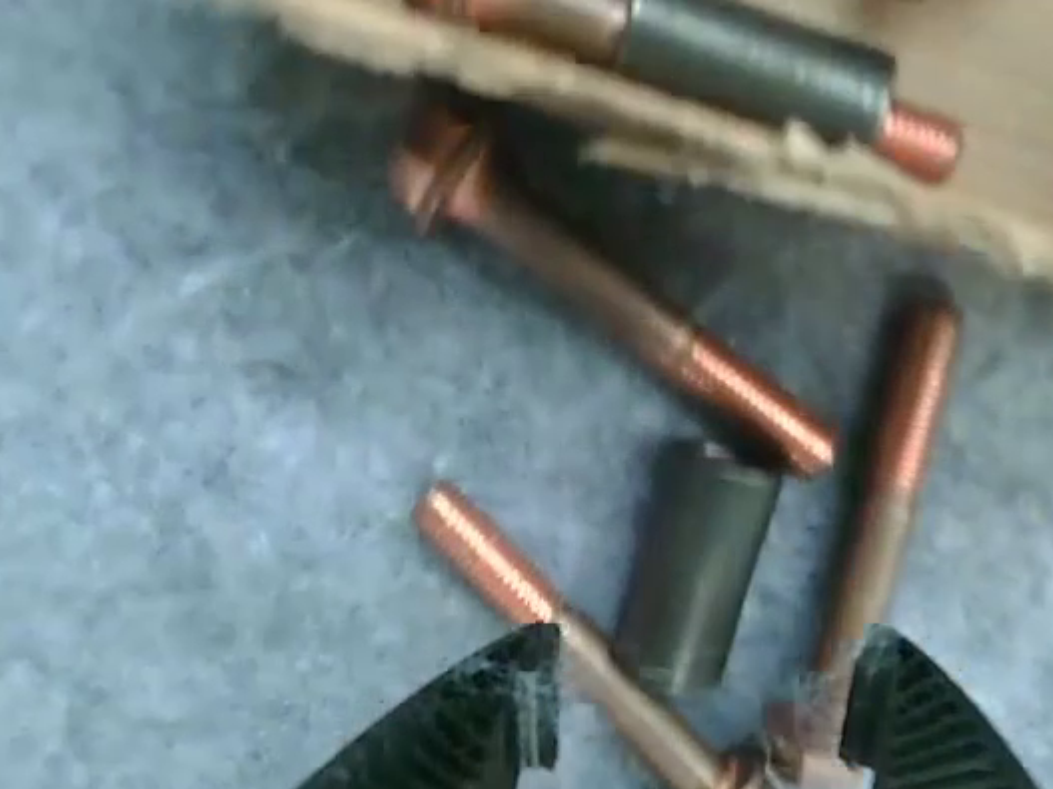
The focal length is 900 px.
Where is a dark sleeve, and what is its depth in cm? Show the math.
Location: (698, 562)
Edges: (650, 691), (726, 449)
Apparent span = sqrt((726 - 650)^2 + (691 - 449)^2) = 254 px
Real span: about 3.8 cm
Depth = focal length * real span / apparent span = 900 * 3.8 / 254 = 13.5 cm
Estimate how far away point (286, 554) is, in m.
0.146
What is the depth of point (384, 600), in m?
0.148
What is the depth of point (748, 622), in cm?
14.7
